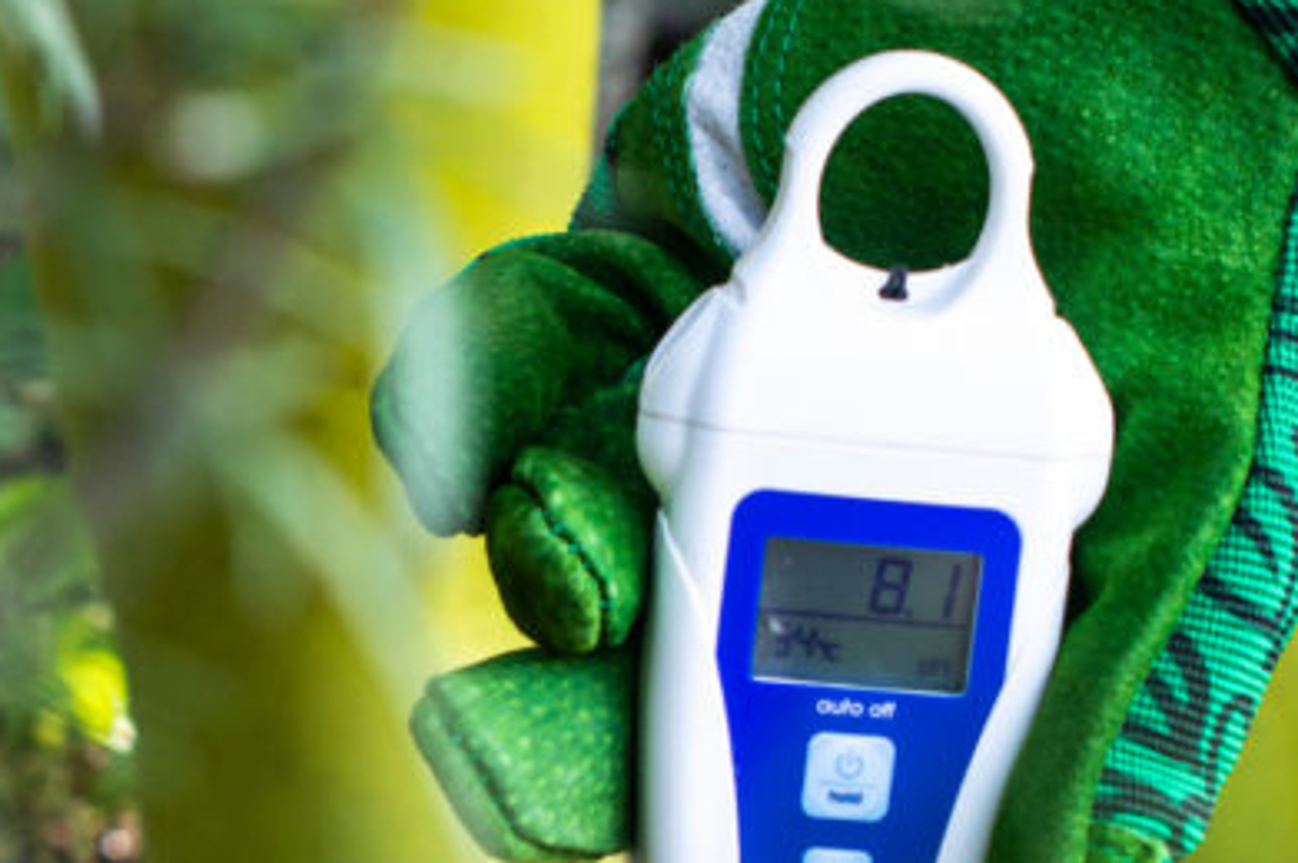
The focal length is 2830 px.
Of point (831, 708) and point (270, 831), the one sitting further away is point (270, 831).
The depth at the hanging loop on meter at pixel (1004, 190) is 28.7 cm.
Point (718, 506) has a depth from the camera of 28.6 cm.
